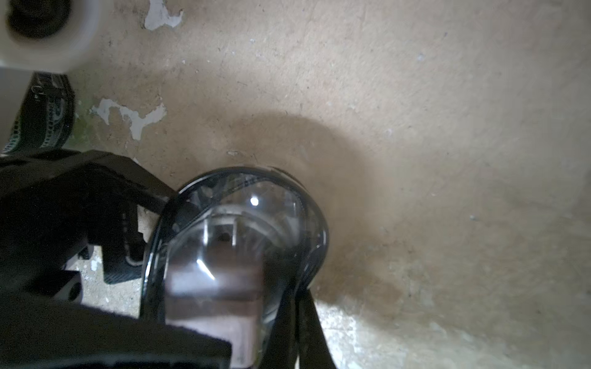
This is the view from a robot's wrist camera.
Operator: i need the depth for pixel [127, 74]
Robot: 5.7 inches
Operator: What is the distance between the camera and pixel [497, 86]?
Robot: 3.6 inches
Operator: Which is nearer to us in this shot, pixel [491, 263] or pixel [235, 29]?
Robot: Pixel [491, 263]
Operator: Distance from pixel [497, 86] to pixel [101, 241]?
Robot: 7.9 inches
